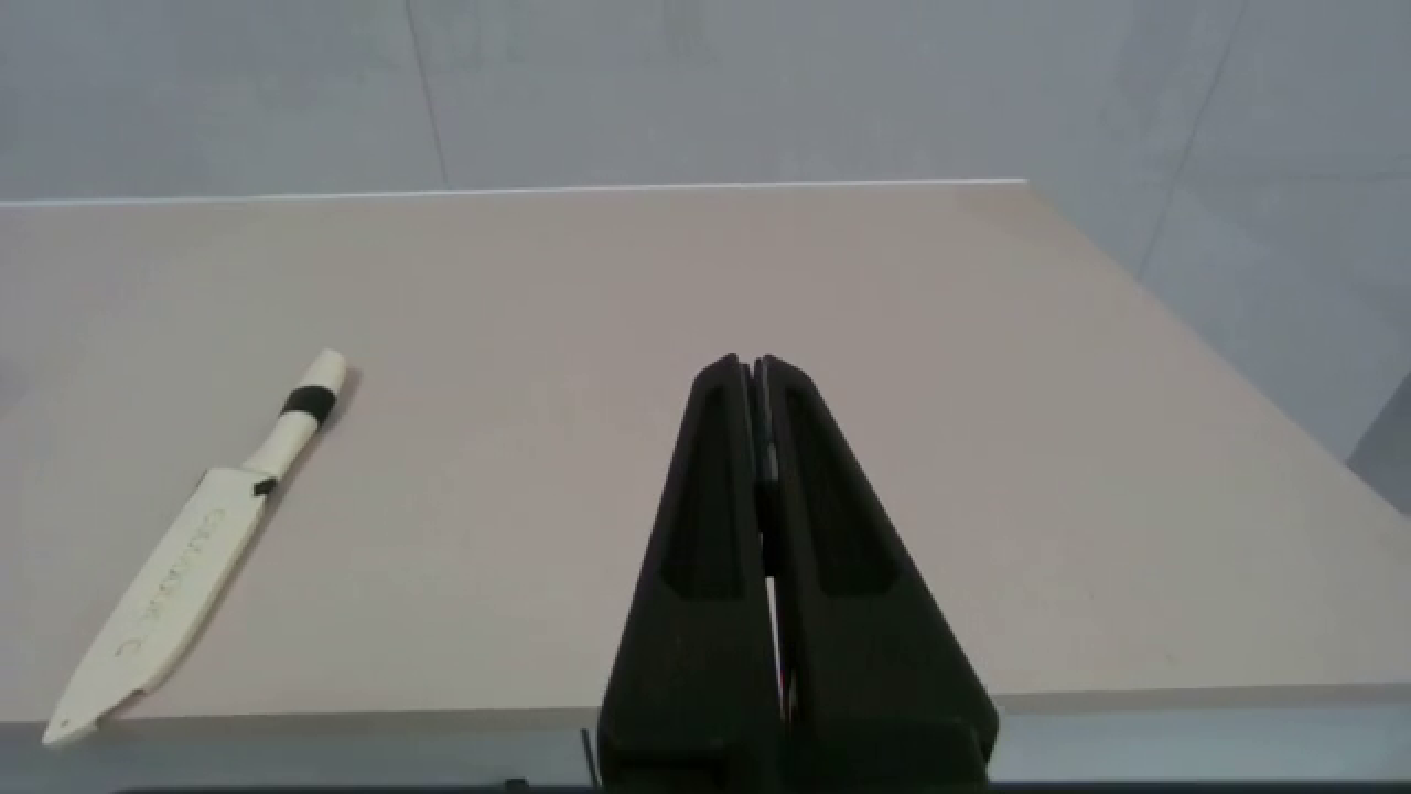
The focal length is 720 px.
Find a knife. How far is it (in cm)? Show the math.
Pixel: (199, 541)
Endpoints: (78, 737), (335, 352)
Size in the image = √((335 - 78)² + (737 - 352)²) = 463 px
Actual size ≈ 24.7 cm
Distance from the camera = focal length × actual size / size in the image = 720 × 24.7 / 463 = 38.4 cm
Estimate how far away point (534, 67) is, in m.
0.714
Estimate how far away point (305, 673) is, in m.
0.331
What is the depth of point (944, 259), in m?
0.603
